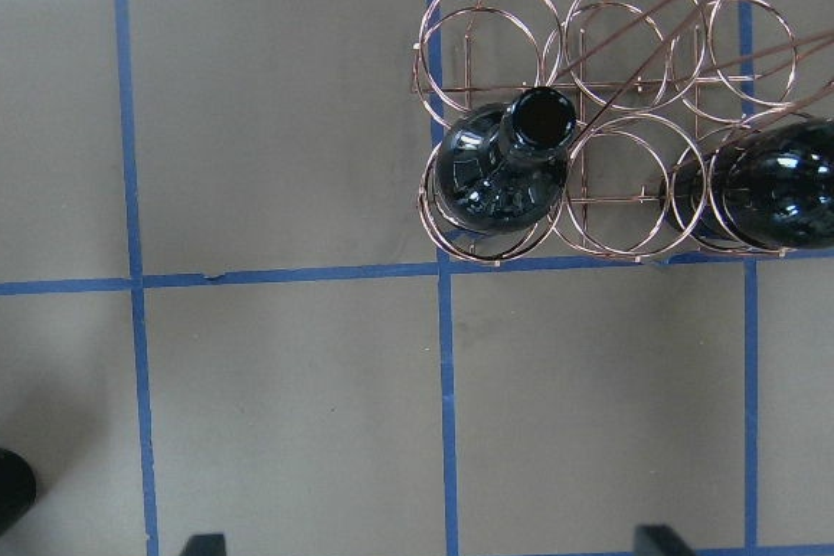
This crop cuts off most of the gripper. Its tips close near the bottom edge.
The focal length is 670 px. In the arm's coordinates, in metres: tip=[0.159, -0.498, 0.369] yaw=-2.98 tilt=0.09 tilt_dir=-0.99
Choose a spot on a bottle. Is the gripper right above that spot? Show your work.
Bottle: pixel (503, 154)
Where the gripper would land: (411, 367)
Error right in the picture ~ 0.041 m
Error up in the picture ~ 0.121 m
Picture right, in the arm's axes = (cos(yaw), sin(yaw)) = (cos(-2.98), sin(-2.98)) = (-0.987, -0.161)
Picture up, in the arm's axes = (-sin(yaw), cos(yaw)) = (0.161, -0.987)
Move = error right * picture right + error up * picture up = 0.041 * (-0.987, -0.161) + 0.121 * (0.161, -0.987) = (-0.021, -0.126) m
New position = tip + move = (0.159, -0.498) + (-0.021, -0.126) = (0.138, -0.624) m
Distance to move = sqrt((-0.021)**2 + (-0.126)**2) = 0.128 m
Lined up (within 0.02 m)? 0.128 >= 0.02, so no
